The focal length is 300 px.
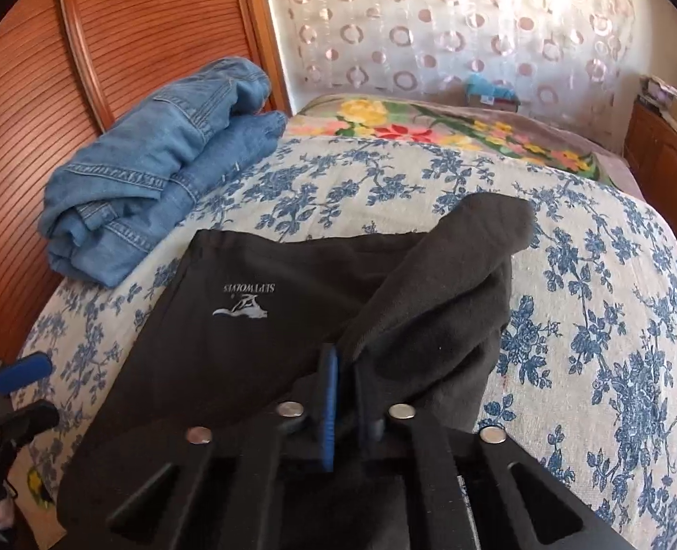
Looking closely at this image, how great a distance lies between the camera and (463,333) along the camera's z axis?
11.6cm

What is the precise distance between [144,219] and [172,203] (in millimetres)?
31

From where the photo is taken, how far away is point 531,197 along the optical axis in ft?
0.719

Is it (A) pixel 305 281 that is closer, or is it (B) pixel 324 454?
(B) pixel 324 454

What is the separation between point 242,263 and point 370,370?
13.2 cm

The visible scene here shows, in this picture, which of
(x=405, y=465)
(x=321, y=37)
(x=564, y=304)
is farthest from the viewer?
(x=321, y=37)

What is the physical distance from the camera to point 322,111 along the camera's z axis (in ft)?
3.585

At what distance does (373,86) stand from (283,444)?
6.958 ft

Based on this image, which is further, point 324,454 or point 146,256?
point 146,256

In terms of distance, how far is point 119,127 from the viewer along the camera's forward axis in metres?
0.199

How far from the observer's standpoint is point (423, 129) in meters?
0.939

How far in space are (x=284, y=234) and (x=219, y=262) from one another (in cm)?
5.5

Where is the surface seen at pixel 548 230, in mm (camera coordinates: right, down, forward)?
(169, -36, 192)

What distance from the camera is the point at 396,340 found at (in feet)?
0.379

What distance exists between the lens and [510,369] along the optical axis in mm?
133

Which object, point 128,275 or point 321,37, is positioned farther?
point 321,37

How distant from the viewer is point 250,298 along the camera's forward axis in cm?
18.0

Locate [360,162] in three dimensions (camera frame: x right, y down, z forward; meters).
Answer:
(0.022, -0.113, 0.284)

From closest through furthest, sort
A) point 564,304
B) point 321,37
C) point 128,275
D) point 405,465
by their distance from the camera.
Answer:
point 405,465, point 564,304, point 128,275, point 321,37

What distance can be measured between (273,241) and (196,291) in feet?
0.220

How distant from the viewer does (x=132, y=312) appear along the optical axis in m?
0.197

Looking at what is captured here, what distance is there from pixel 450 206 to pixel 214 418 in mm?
221

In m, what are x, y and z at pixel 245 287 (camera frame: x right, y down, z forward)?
(-0.061, 0.008, 0.186)
